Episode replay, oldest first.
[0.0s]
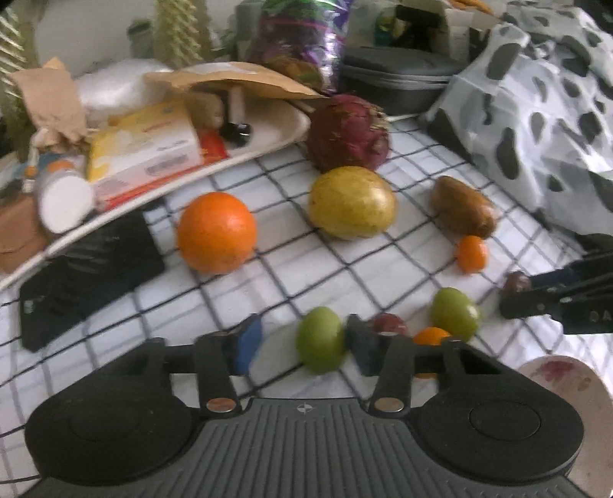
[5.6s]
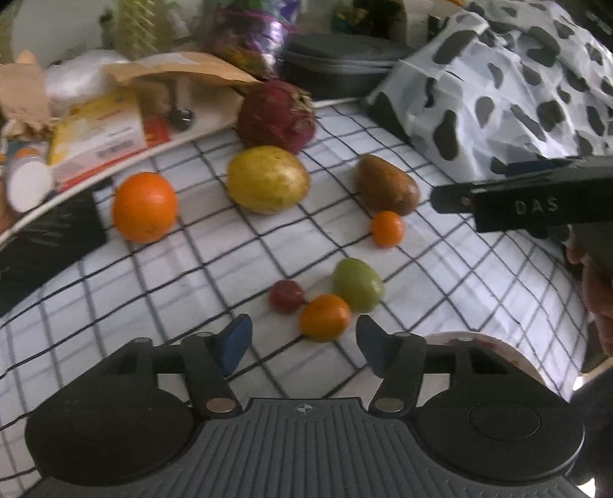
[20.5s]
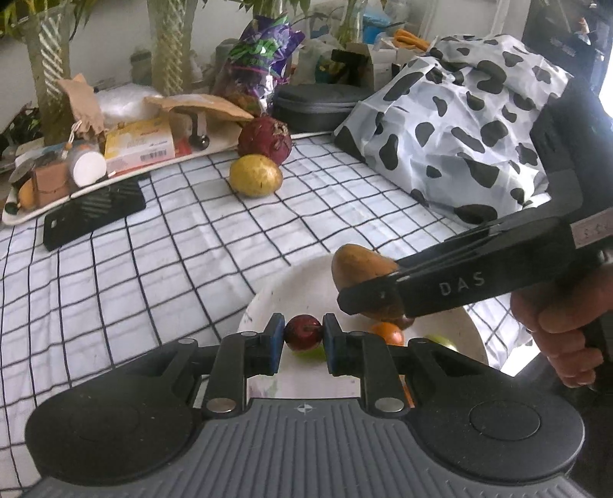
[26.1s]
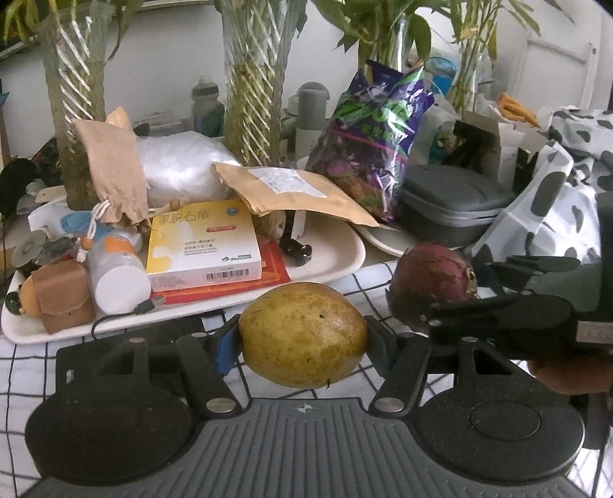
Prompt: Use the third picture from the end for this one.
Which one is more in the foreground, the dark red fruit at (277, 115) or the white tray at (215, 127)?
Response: the dark red fruit

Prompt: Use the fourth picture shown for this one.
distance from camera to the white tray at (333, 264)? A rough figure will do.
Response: 30 centimetres

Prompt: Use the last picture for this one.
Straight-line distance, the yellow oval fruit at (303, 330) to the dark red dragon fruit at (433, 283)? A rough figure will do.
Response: 13 centimetres

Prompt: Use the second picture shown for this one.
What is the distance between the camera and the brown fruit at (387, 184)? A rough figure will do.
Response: 21 centimetres

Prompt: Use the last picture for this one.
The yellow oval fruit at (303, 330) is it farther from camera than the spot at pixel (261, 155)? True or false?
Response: false

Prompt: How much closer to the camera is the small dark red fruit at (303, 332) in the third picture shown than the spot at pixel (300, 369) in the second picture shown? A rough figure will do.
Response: 3 centimetres

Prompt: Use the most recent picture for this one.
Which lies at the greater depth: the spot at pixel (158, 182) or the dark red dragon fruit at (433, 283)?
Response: the spot at pixel (158, 182)

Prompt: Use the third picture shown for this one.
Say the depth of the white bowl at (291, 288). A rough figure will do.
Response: 23 centimetres

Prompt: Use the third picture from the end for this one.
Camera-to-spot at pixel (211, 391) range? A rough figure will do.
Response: 7 centimetres

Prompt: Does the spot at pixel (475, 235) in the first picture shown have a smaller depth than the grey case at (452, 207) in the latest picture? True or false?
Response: true

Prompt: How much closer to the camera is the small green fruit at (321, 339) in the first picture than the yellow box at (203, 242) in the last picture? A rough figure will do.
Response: 12 centimetres

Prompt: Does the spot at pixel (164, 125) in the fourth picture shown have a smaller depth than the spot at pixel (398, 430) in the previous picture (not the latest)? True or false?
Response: false

